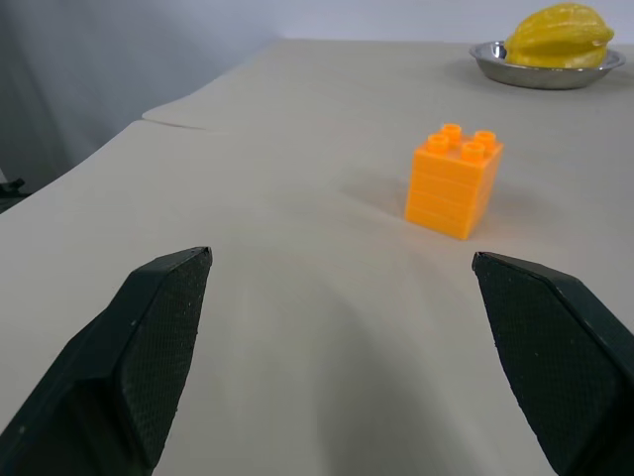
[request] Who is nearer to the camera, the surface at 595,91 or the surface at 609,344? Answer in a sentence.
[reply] The surface at 609,344 is nearer.
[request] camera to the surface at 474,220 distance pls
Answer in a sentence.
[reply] The surface at 474,220 sits about 187 mm away.
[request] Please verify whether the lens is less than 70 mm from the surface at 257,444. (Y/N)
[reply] N
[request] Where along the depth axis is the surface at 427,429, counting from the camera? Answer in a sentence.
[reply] I'd estimate 108 mm.
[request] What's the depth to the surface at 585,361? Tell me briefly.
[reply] Somewhere near 63 mm.
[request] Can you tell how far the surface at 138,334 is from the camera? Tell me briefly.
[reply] Maybe 63 mm.
